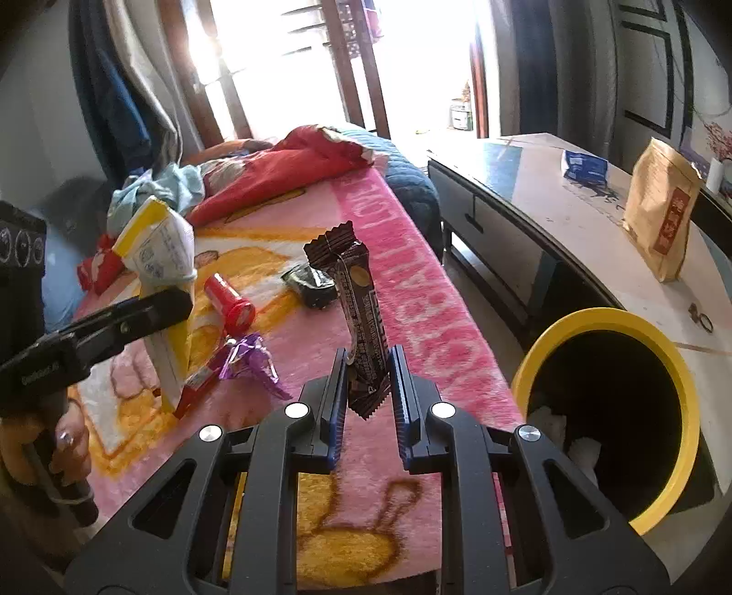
What distance separates the spot at x=532, y=111 from the camera? Relative to the camera, the spot at x=532, y=111 sits at a depth of 125.4 cm.
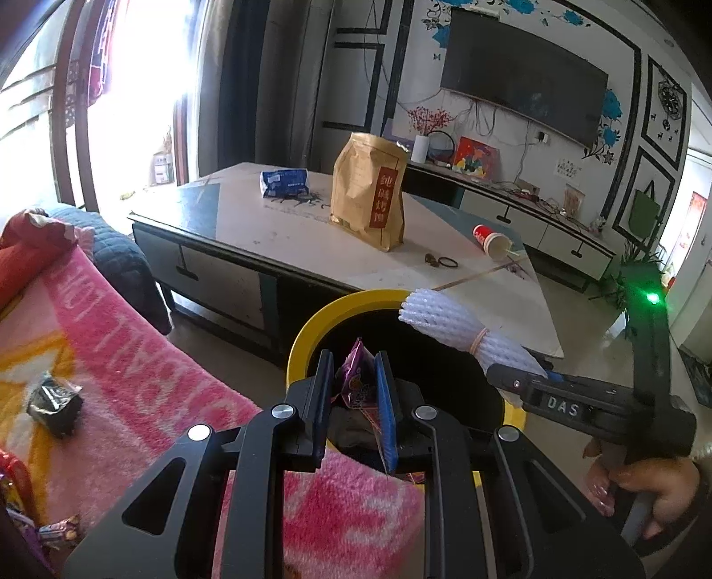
What distance separates the spot at x=452, y=367 from the camera? Relative to the camera, the spot at x=452, y=367 sits at a depth of 36.9 cm.
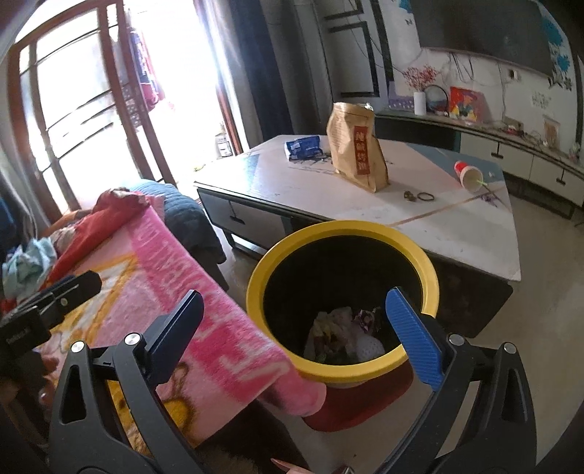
What distance separates the spot at x=248, y=195 from the camera? Relative to the camera, the spot at x=248, y=195 sits at a depth of 77.0 cm.
